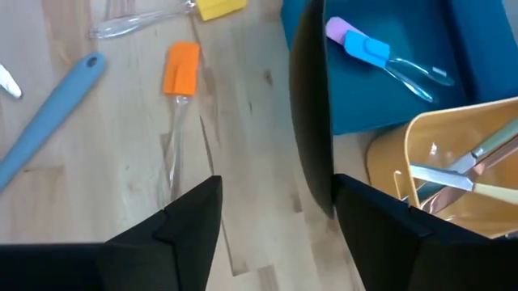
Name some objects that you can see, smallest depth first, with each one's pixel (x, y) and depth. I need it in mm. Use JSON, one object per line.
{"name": "blue handled utensil", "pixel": [82, 76], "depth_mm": 248}
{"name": "orange spatula", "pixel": [180, 78], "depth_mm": 273}
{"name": "metal knife", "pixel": [453, 179], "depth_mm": 283}
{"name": "metal knife", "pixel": [466, 162], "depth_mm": 286}
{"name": "blue handled utensil", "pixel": [357, 44], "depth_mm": 310}
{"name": "orange plastic container", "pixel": [437, 138], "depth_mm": 330}
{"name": "blue bin", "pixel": [473, 40], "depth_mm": 336}

